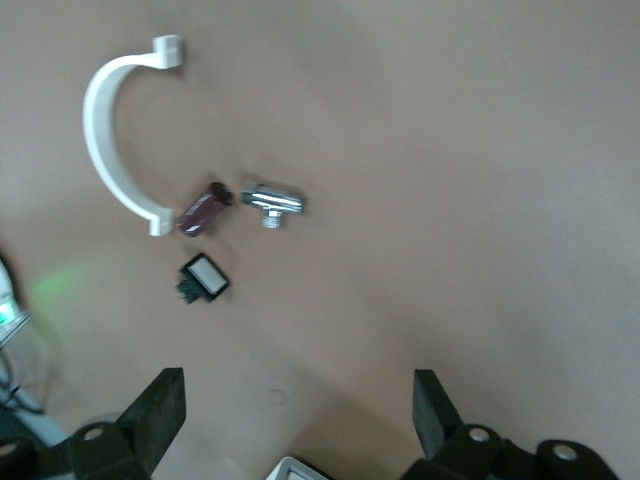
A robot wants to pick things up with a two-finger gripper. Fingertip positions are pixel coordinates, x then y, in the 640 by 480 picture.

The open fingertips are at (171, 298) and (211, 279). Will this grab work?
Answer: No

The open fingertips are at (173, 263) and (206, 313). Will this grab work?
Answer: Yes

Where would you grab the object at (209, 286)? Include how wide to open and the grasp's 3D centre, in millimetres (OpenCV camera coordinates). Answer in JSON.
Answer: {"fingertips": [[180, 249], [225, 305]], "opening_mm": 83, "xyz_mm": [-137, 38, 444]}

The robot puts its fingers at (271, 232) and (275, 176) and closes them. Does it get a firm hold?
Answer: Yes

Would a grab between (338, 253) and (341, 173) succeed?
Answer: No

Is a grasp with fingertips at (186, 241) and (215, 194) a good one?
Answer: No

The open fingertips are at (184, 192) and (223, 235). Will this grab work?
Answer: Yes

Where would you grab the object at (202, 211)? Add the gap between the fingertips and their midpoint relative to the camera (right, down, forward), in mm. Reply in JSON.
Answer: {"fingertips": [[193, 191], [225, 225]], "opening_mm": 48, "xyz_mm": [-119, -37, 405]}

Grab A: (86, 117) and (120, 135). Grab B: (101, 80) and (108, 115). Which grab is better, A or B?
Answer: A

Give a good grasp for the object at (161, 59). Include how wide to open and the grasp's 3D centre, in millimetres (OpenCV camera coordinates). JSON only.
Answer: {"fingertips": [[83, 93], [127, 104]], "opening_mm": 54, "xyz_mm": [-220, -147, 389]}

